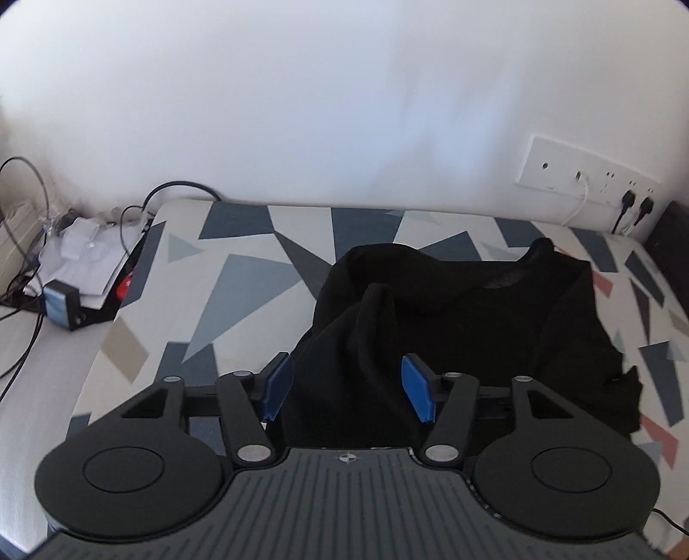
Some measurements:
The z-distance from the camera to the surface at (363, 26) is 29.3 centimeters.
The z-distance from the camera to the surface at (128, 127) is 32.8 centimeters.
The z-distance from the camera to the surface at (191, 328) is 28.6 centimeters.
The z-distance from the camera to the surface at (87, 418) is 20.7 centimeters.
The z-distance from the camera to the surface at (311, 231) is 39.7 centimeters.
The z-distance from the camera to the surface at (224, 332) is 28.6 centimeters.
